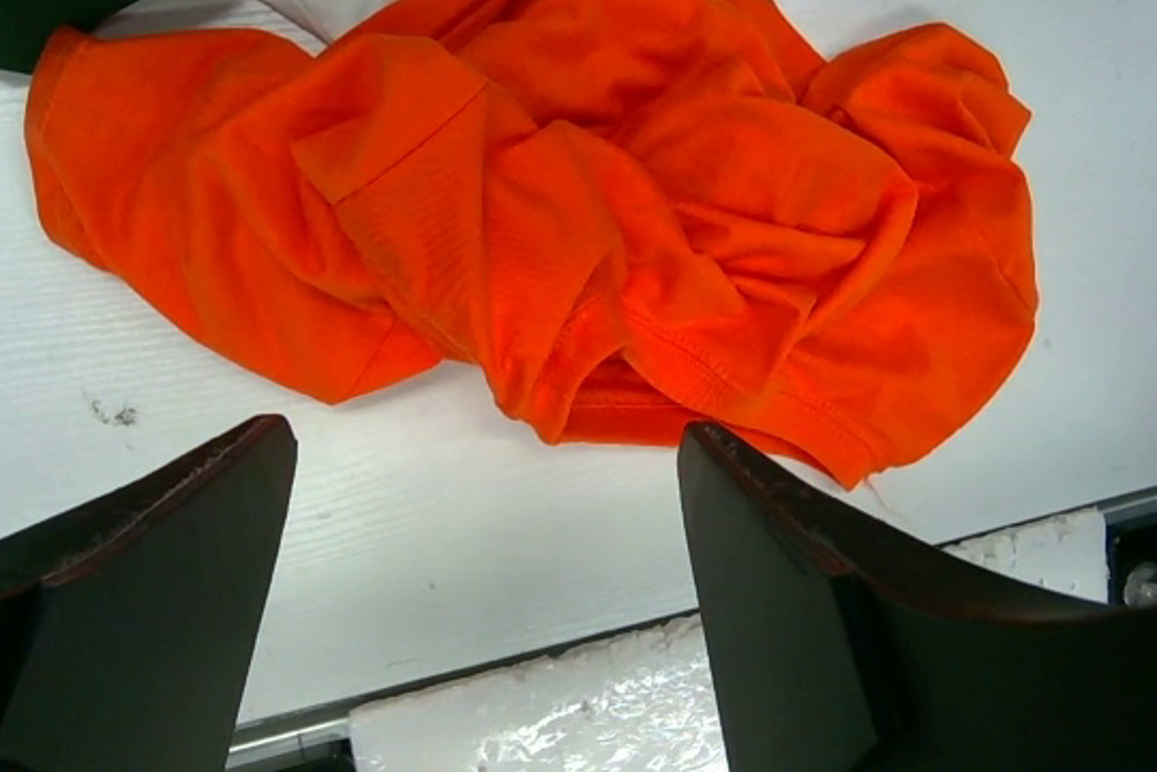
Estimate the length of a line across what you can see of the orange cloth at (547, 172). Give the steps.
Real span ≈ 39.9 cm
Endpoints: (30, 98), (1028, 242)
Span in pixels = √((1028 − 30)² + (242 − 98)²) = 1008 px
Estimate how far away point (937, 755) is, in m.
0.062
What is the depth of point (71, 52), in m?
0.280
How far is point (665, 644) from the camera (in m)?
0.395
